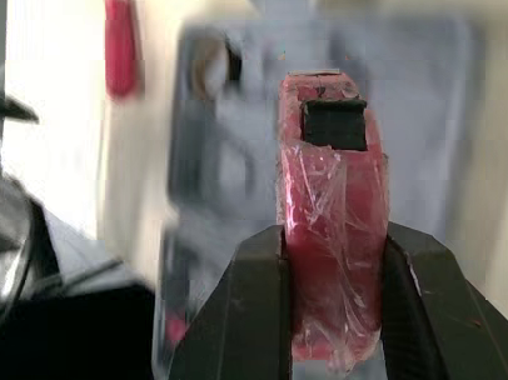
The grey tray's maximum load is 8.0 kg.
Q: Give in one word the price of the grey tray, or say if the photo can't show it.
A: Unknown
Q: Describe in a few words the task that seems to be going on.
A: Gripping and moving an object
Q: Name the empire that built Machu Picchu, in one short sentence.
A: The Inca Empire built Machu Picchu.
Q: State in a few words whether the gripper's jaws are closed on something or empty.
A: Closed on something
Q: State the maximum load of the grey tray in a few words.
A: 8.0 kg
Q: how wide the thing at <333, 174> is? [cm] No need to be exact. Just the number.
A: 2
